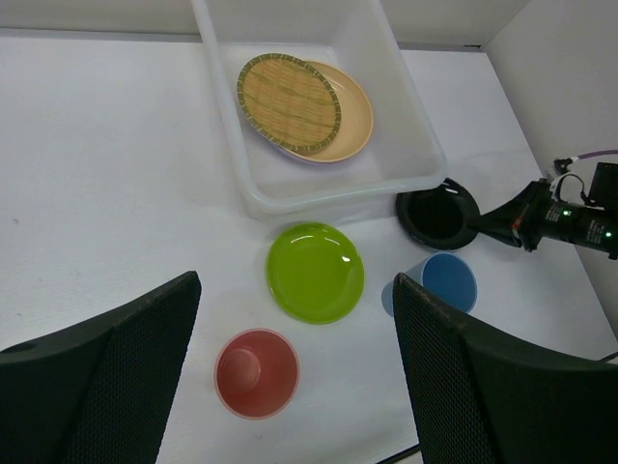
- With x increasing rightward in the image, would sorting the list [the red cup near [256, 371], the blue cup near [445, 275]] by ascending x leave it unchanged?
- Yes.
- When passing the blue cup near [445, 275] over to the red cup near [256, 371], does the object travel leftward in the photo?
- Yes.
